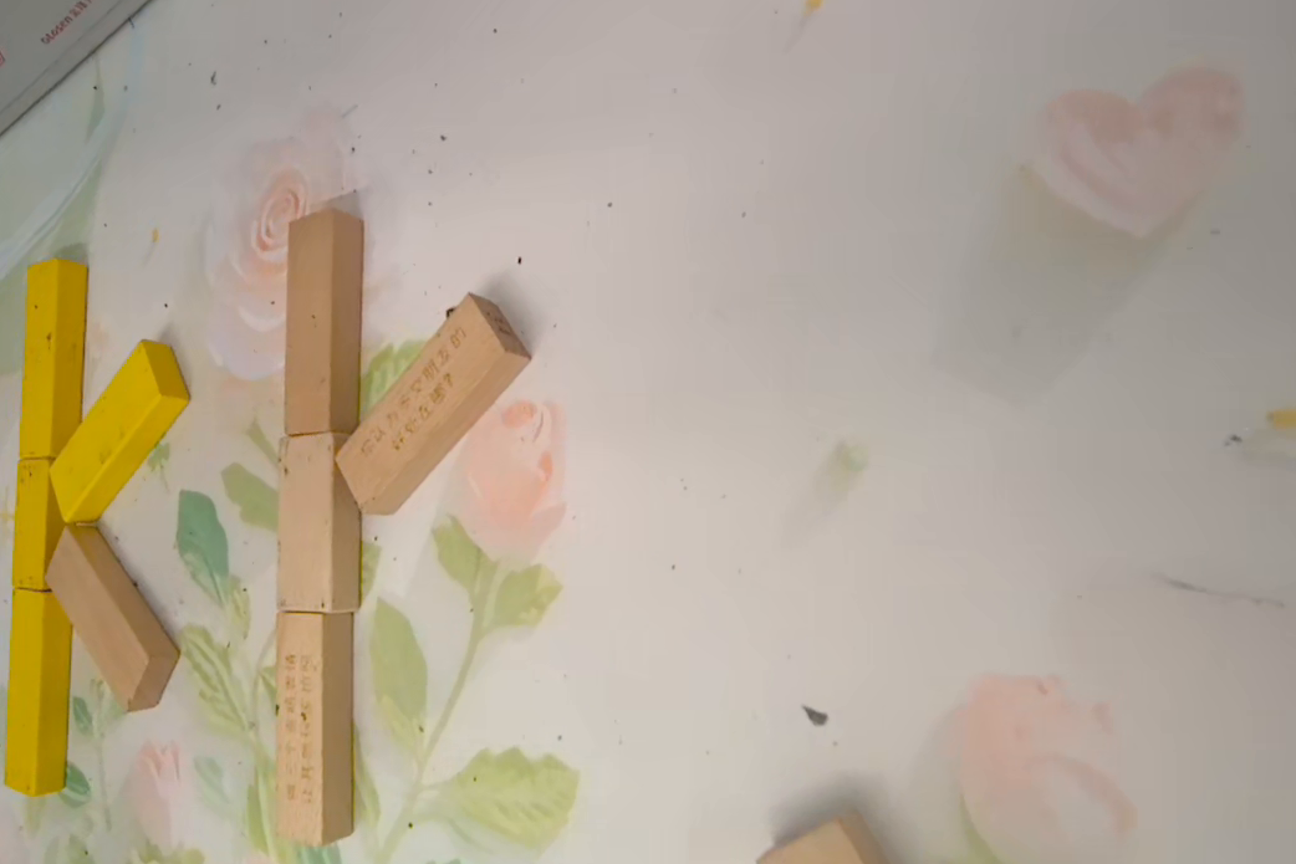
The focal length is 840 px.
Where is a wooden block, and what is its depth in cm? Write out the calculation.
Position in the image: (474, 354)
Opposite edges: (357, 497), (504, 318)
Span in pixels = sqrt((504 - 357)**2 + (497 - 318)**2) = 232 px
True span ~ 7.8 cm
Distance = focal length * true span / span in pixels = 840 * 7.8 / 232 = 28.2 cm
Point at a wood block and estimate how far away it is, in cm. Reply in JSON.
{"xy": [117, 624], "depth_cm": 36.3}
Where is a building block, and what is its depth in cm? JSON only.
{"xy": [142, 402], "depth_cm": 36.0}
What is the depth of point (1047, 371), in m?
0.190
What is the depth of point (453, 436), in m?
0.279
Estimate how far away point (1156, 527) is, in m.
0.177
